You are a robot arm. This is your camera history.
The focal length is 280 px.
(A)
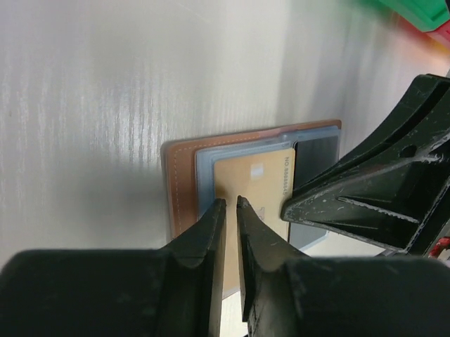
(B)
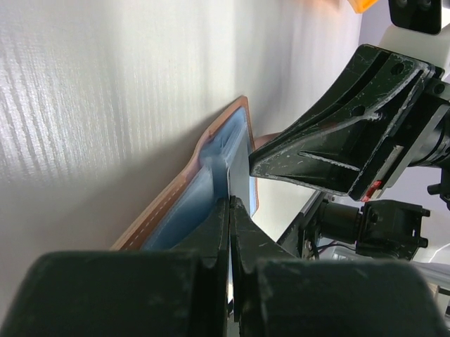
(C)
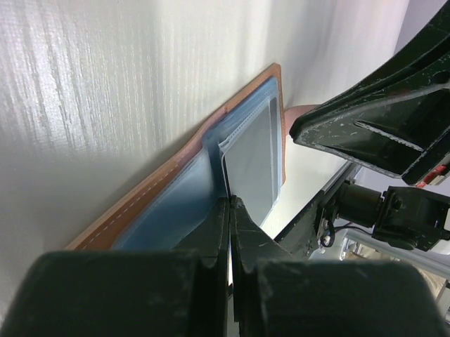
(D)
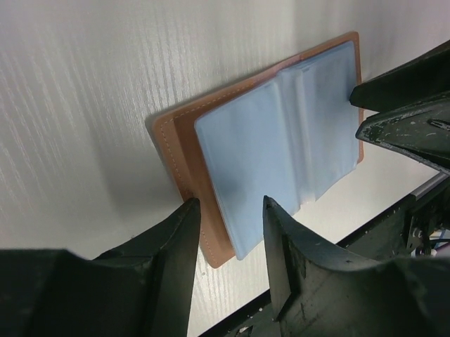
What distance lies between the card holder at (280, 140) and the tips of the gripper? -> 5.0 cm
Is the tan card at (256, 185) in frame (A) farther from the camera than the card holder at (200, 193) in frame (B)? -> Yes
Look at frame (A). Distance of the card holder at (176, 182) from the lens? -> 13.7 cm
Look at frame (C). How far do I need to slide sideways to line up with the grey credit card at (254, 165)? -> Right: 1.5 cm
